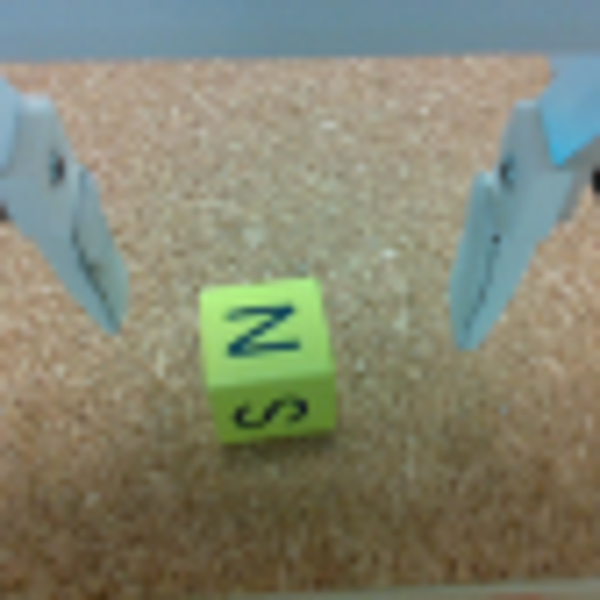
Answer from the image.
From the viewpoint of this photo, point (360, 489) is 218 millimeters away.
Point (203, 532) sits 211 millimeters from the camera.
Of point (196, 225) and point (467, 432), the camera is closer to point (467, 432).
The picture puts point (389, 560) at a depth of 205 millimeters.
